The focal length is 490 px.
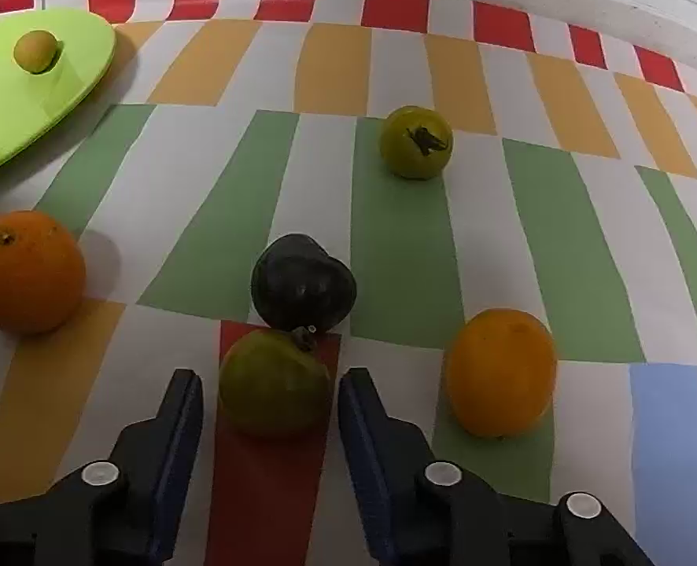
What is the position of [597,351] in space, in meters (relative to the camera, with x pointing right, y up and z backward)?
(0.086, -0.024, -0.151)

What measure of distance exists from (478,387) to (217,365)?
0.074m

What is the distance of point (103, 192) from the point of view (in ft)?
0.575

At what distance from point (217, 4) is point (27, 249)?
245 millimetres

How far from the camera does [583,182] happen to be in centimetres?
20.3

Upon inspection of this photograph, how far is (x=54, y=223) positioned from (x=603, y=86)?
312 millimetres

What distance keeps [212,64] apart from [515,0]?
8.50 inches

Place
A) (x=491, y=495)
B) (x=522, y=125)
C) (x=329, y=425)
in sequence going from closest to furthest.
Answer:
(x=491, y=495) → (x=329, y=425) → (x=522, y=125)

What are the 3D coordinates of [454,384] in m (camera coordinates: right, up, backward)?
(0.029, -0.027, -0.126)

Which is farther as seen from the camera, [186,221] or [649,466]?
[186,221]

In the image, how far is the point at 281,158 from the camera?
19.4 centimetres

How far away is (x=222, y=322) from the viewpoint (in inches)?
5.75

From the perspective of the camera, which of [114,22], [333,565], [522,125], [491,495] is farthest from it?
[114,22]

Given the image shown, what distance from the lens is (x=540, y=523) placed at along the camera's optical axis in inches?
2.93

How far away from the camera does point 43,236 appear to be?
12.4 centimetres

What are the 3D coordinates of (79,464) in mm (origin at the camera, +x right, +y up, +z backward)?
(-72, -52, -113)

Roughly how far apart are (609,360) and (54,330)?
186mm

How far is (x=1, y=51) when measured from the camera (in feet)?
0.781

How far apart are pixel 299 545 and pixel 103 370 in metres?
0.077

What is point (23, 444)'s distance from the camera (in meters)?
0.113

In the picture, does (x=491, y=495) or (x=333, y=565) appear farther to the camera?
(x=333, y=565)

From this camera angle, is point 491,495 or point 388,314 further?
point 388,314

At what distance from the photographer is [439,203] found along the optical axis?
0.186 m
